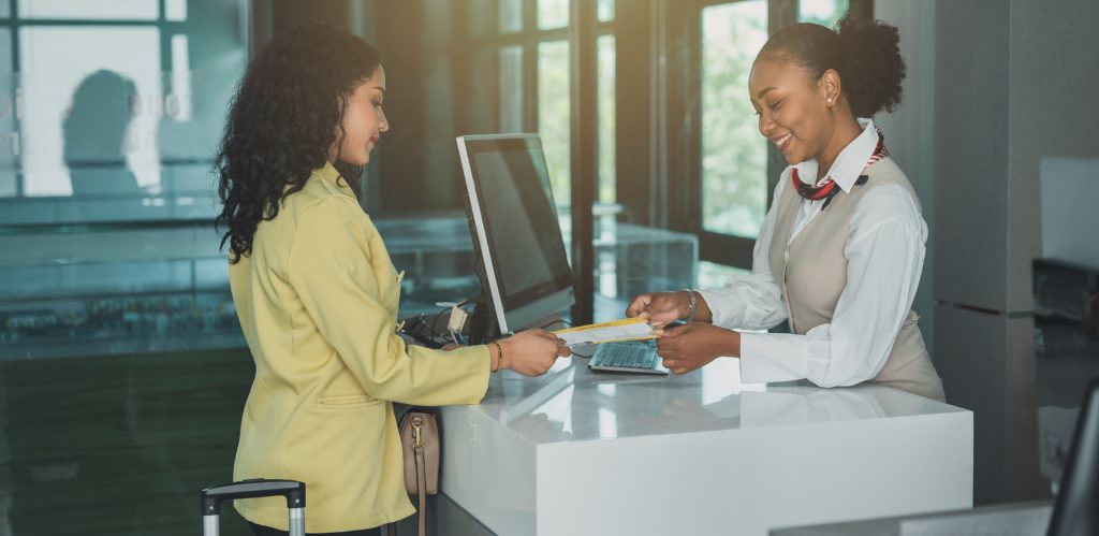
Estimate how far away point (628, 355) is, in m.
2.826
